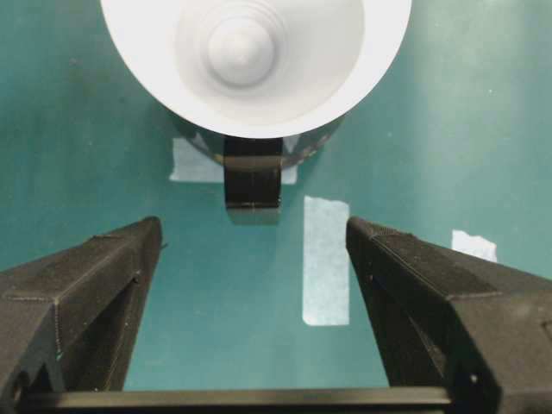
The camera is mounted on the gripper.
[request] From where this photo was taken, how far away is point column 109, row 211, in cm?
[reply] ~22.1 cm
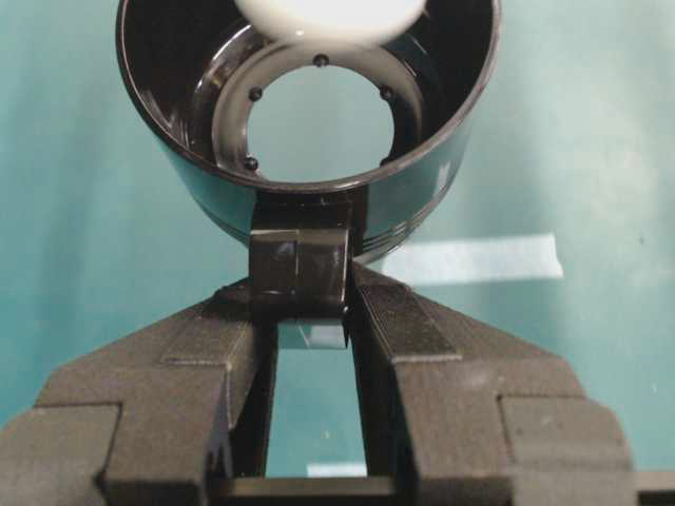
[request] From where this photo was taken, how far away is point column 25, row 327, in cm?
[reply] ~29.0 cm
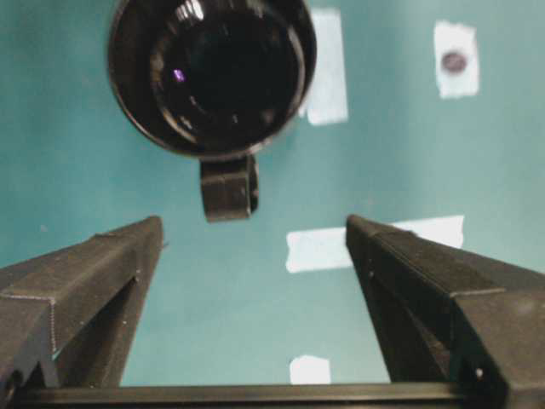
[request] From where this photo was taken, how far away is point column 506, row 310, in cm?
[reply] ~8.4 cm
